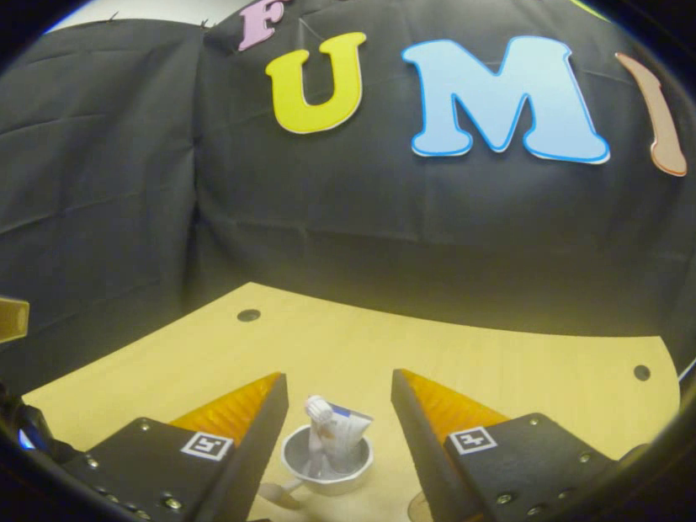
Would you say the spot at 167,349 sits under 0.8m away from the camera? Yes
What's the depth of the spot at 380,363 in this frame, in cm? 40.9cm
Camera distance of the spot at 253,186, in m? 0.654m
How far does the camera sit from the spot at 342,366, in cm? 40.2cm
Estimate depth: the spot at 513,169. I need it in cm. 36.3cm
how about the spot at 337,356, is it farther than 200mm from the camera Yes
